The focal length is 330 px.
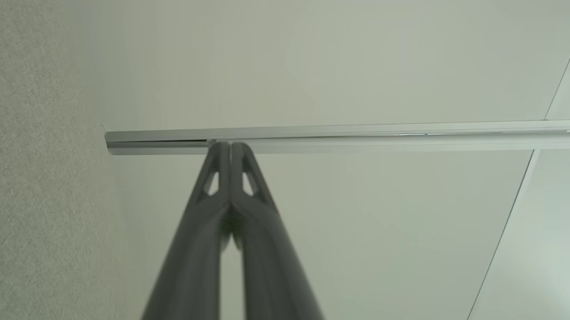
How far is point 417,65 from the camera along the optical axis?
61.2 centimetres

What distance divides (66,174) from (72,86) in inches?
3.27

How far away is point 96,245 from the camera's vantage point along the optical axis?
334 millimetres

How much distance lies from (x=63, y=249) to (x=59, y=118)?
4.41 inches

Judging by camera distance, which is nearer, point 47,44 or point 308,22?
point 47,44

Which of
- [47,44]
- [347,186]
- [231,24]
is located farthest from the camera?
[347,186]

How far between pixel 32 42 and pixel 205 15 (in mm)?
344

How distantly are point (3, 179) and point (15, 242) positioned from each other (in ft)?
0.14

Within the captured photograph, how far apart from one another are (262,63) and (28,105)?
1.353ft

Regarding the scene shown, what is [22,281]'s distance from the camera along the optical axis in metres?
0.21

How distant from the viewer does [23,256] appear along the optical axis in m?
0.21

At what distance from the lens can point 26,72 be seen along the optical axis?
21.4 cm

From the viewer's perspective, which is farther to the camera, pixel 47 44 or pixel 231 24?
pixel 231 24

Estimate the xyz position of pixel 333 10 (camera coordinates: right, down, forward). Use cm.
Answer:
(8.1, -24.8, 54.6)

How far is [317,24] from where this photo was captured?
555 millimetres

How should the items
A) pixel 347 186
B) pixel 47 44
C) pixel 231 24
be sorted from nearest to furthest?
1. pixel 47 44
2. pixel 231 24
3. pixel 347 186

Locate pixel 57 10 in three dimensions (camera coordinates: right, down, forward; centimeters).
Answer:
(-20.0, -13.2, 25.9)

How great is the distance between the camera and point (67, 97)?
274mm

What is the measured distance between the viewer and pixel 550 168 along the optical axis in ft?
2.58

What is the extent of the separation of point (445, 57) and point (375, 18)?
0.15 m

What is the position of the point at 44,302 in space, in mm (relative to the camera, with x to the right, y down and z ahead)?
(-182, 110, 236)

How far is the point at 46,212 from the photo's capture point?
9.38 inches
